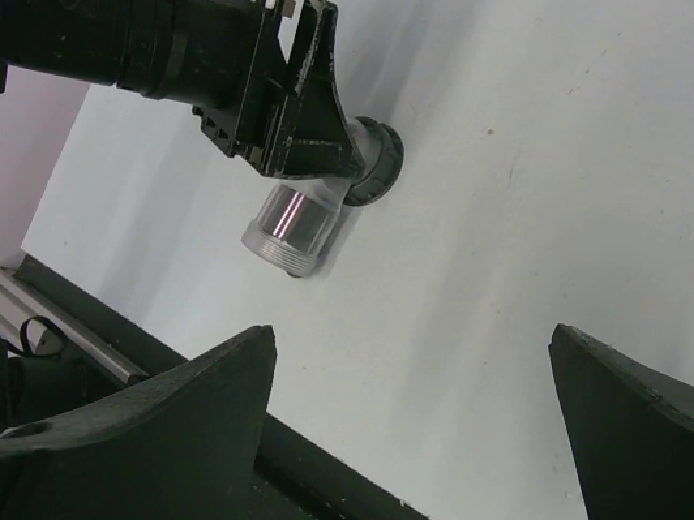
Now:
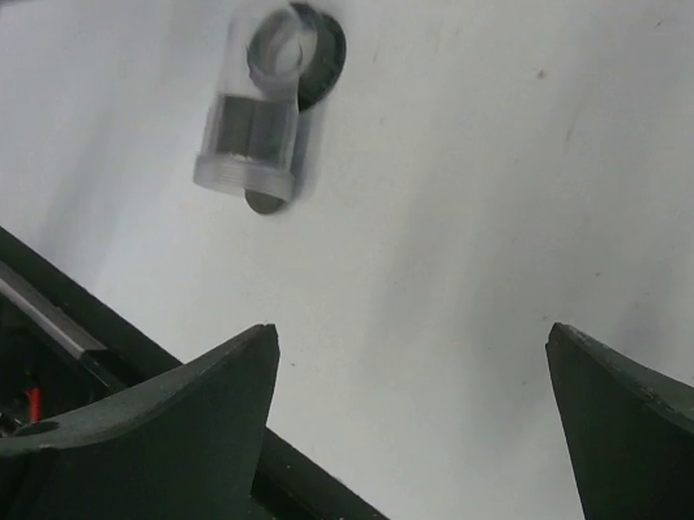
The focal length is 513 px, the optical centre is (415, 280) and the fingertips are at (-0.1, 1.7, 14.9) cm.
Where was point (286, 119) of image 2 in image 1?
[329, 213]
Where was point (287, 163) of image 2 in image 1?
[318, 247]
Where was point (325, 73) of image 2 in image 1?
[373, 189]
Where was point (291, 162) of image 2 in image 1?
[322, 246]
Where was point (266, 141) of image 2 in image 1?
[305, 226]
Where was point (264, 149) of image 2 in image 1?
[302, 231]
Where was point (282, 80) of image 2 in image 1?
[334, 186]
